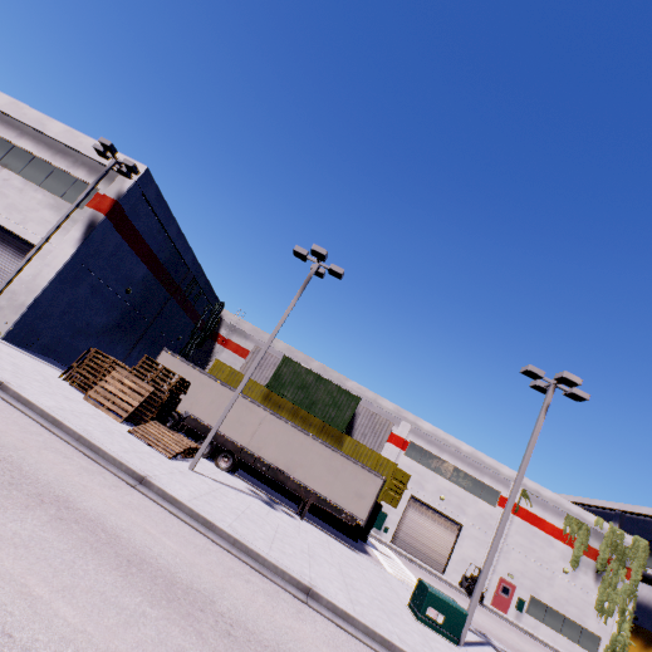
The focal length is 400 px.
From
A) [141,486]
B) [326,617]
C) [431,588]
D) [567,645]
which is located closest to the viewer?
[326,617]

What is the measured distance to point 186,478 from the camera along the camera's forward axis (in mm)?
13178

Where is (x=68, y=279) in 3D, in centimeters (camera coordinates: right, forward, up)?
(-1294, 1937, 233)

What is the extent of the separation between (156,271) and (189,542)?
21.6 meters

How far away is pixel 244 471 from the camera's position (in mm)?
26149

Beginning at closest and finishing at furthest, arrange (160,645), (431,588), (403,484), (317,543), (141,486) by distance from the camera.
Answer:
(160,645) → (141,486) → (431,588) → (317,543) → (403,484)

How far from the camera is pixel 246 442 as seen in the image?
2322cm

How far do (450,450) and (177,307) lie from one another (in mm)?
27921

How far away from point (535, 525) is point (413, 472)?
1125 centimetres

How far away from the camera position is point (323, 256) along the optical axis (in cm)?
1667

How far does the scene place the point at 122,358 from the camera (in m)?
28.3

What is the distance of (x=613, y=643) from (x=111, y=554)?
44.7 meters

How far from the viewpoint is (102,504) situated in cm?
791

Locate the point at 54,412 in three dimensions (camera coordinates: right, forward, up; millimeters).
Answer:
(-7681, 11007, -2450)

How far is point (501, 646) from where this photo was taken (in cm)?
1848

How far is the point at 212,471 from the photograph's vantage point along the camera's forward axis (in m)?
17.4

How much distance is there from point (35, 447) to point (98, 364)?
1012cm

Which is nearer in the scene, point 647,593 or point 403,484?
point 403,484

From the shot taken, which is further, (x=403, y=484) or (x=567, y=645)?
(x=567, y=645)

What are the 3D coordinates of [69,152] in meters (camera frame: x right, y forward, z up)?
(-13.99, 20.82, 9.45)

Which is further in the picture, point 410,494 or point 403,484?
point 410,494

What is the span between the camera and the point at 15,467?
7115 mm

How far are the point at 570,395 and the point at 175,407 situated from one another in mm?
16663
